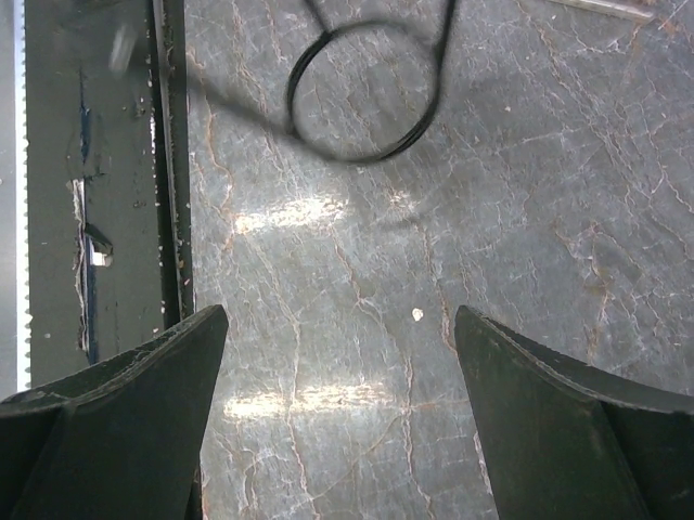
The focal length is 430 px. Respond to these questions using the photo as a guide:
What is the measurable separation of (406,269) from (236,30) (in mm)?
215

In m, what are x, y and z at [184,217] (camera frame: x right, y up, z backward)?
(-0.114, 0.031, -0.302)

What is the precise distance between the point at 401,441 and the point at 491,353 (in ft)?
0.51

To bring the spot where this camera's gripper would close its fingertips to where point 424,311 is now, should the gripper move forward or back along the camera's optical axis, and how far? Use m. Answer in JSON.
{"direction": "forward", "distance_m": 0.104}

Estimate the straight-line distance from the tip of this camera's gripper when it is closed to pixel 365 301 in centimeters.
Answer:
11.4

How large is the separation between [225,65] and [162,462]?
285 millimetres

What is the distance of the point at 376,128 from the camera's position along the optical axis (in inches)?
10.77

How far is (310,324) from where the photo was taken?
0.880ft

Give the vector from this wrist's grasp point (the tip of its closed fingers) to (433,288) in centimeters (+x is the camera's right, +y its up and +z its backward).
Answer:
(5.5, 0.4, -10.4)

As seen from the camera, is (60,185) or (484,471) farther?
(60,185)

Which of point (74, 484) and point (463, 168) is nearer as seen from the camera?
point (74, 484)

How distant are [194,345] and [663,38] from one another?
0.30 meters

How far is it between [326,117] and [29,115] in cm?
25.0

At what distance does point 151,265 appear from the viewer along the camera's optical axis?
300 millimetres

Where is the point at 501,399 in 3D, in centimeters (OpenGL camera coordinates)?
(4.0, -3.6, -10.9)

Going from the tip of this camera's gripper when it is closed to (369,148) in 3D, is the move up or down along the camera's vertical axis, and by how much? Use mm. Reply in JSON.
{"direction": "up", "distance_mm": 93}

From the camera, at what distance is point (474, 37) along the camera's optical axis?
0.873 feet

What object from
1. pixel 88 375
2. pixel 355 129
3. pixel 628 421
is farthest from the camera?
pixel 355 129

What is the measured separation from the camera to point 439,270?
0.832 feet

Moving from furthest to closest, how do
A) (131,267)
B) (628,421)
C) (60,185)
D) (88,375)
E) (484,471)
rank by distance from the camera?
1. (60,185)
2. (131,267)
3. (484,471)
4. (88,375)
5. (628,421)

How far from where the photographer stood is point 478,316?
0.13 m

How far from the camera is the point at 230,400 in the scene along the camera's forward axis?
0.901 feet

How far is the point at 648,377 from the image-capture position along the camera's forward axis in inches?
8.73

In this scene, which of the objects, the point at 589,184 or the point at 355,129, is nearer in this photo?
the point at 589,184

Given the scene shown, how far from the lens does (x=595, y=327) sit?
0.756 feet

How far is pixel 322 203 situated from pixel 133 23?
218 mm

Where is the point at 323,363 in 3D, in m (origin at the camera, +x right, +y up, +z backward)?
(-0.013, -0.064, -0.263)
